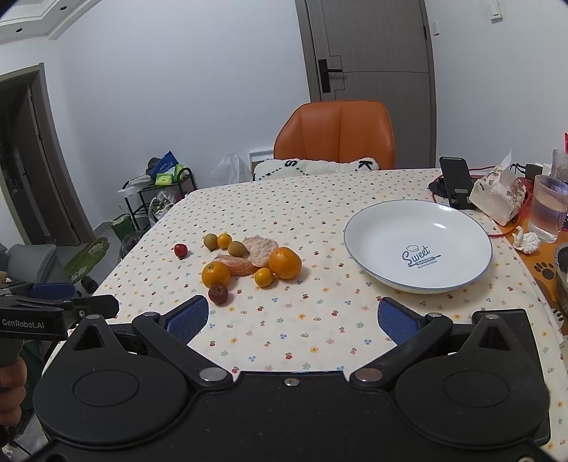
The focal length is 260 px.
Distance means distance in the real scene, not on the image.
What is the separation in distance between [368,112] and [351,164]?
0.663 feet

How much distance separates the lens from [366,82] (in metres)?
1.501

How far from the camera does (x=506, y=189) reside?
1.140 ft

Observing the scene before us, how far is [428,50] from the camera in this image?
4.222 ft

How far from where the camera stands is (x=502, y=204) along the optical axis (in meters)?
0.350

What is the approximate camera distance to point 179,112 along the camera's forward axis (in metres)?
1.734

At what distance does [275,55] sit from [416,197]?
1.537 metres

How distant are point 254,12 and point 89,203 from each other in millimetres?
2393

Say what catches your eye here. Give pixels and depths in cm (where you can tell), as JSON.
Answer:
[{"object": "bright red small fruit", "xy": [180, 250], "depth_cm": 41.9}, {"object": "dark red wrinkled round fruit", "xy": [217, 293], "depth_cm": 31.3}, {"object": "medium orange", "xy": [216, 274], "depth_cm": 33.1}, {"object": "small yellow-orange citrus", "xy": [263, 277], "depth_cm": 33.2}, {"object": "clear ribbed glass", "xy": [549, 210]}, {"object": "flower-dotted cream tablecloth", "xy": [320, 320], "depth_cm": 28.0}]

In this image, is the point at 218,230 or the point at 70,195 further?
the point at 70,195

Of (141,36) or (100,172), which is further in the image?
(100,172)

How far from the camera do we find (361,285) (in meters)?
0.314

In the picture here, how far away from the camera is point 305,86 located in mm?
1582

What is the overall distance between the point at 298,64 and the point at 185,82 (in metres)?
0.834

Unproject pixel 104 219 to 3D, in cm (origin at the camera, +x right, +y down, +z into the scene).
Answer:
(-203.8, -17.5, 235.7)

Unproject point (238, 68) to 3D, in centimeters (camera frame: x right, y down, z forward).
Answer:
(-37.1, -115.1, 154.0)

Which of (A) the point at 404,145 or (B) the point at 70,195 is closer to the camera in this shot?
(A) the point at 404,145

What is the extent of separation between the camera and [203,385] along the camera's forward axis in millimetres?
51
